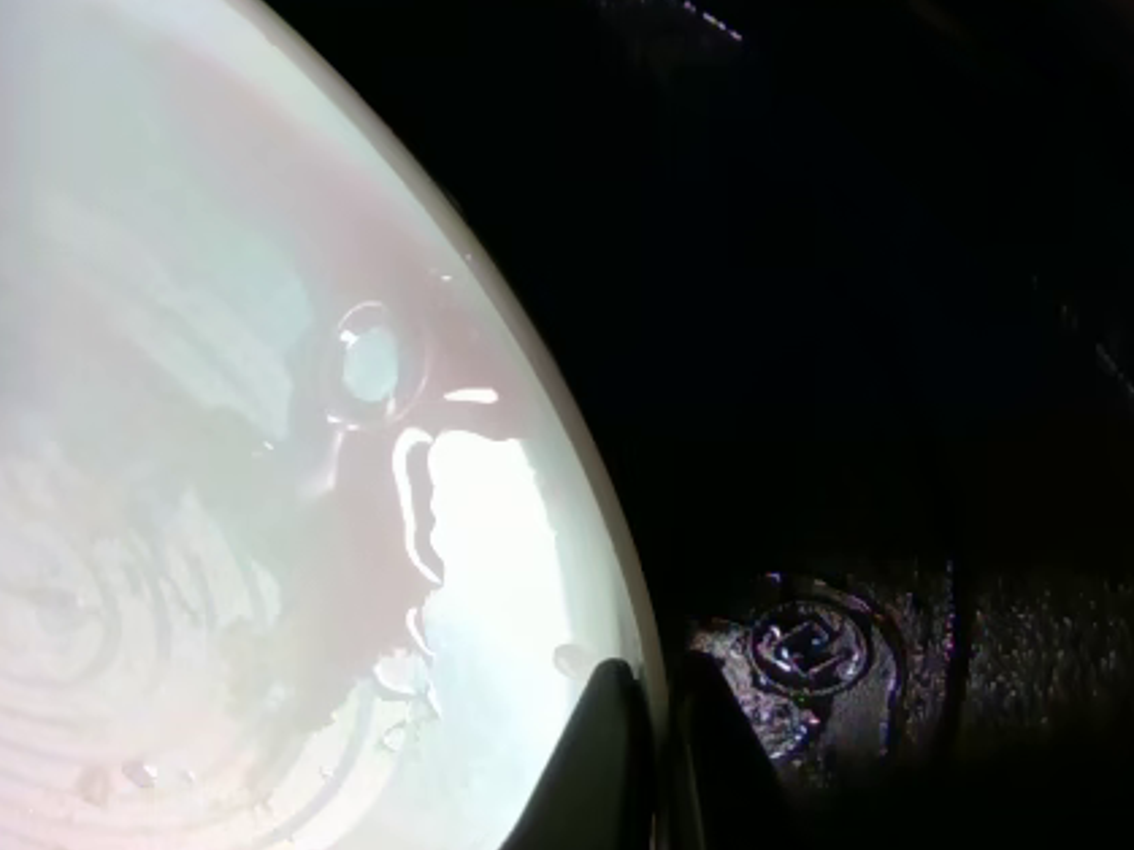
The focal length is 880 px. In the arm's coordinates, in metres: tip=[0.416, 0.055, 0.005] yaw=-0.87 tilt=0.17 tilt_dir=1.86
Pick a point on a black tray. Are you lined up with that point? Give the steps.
Black tray: pixel (818, 651)
Where the gripper would land: (632, 724)
Offset right in the image: about 0.019 m
Offset up in the image: about 0.004 m
Image right, in the arm's axes = (cos(yaw), sin(yaw)) = (cos(-0.87), sin(-0.87)) = (0.645, -0.764)
Image up, in the arm's axes = (-sin(yaw), cos(yaw)) = (0.764, 0.645)
Move = offset right * image right + offset up * image up = 0.019 * (0.645, -0.764) + 0.004 * (0.764, 0.645) = (0.015, -0.012) m
New position = tip + move = (0.416, 0.055) + (0.015, -0.012) = (0.431, 0.043) m
Distance to move = sqrt(0.015^2 + (-0.012)^2) = 0.019 m
Lined up (within 0.02 m)? 0.019 < 0.02, so yes
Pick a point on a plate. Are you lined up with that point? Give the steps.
Plate: pixel (131, 466)
Where the gripper would land: (632, 724)
Offset right in the image: about -0.063 m
Offset up in the image: about 0.022 m
Image right, in the arm's axes = (cos(yaw), sin(yaw)) = (cos(-0.87), sin(-0.87)) = (0.645, -0.764)
Image up, in the arm's axes = (-sin(yaw), cos(yaw)) = (0.764, 0.645)
Move = offset right * image right + offset up * image up = -0.063 * (0.645, -0.764) + 0.022 * (0.764, 0.645) = (-0.024, 0.062) m
New position = tip + move = (0.416, 0.055) + (-0.024, 0.062) = (0.392, 0.117) m
Distance to move = sqrt((-0.024)^2 + 0.062^2) = 0.066 m
Lined up (within 0.02 m)? 0.066 >= 0.02, so no
